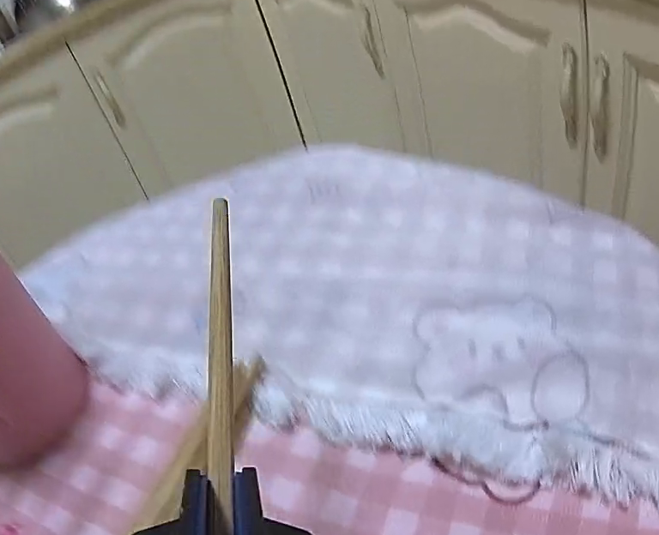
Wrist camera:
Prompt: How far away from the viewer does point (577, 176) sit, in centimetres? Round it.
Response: 69

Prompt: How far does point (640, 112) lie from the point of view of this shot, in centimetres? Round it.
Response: 55

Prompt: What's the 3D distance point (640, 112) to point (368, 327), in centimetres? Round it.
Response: 52

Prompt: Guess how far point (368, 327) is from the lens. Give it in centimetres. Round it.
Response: 25

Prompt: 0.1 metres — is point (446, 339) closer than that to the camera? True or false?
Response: False

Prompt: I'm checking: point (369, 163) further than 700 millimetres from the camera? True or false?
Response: False

